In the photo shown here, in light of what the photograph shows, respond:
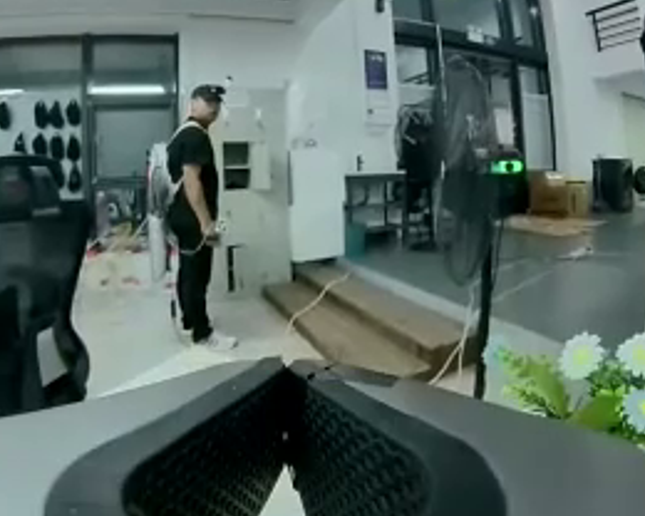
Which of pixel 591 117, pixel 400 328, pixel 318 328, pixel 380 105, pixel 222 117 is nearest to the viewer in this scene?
pixel 400 328

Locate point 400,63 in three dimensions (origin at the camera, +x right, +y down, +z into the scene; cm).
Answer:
(101.0, -235.9, 416.6)

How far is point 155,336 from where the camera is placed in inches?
95.17

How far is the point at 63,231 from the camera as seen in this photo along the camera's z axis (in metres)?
0.97

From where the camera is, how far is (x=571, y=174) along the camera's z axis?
5.41 meters

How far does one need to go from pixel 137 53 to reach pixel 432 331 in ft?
11.58

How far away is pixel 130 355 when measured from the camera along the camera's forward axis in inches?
84.53

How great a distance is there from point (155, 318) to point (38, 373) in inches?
68.16

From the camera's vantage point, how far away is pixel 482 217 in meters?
1.24

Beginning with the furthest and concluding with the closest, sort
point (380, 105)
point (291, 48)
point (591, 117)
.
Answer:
point (591, 117)
point (380, 105)
point (291, 48)

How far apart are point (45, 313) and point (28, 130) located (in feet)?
9.93

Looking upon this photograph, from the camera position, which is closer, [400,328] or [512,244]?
[400,328]

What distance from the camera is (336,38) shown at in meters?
3.52

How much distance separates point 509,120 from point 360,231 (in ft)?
11.04

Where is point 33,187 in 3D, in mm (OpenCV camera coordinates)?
(-762, -156, 814)

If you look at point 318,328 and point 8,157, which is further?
point 318,328

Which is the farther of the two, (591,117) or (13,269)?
(591,117)

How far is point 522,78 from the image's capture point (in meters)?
5.09

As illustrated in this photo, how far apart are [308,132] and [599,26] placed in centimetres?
627.7

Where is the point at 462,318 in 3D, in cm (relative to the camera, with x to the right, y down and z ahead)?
(80.9, 36.7, 216.6)

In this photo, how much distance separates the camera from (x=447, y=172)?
4.091ft

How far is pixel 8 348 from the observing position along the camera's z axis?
881 mm

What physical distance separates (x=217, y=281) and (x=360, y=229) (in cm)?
138.7
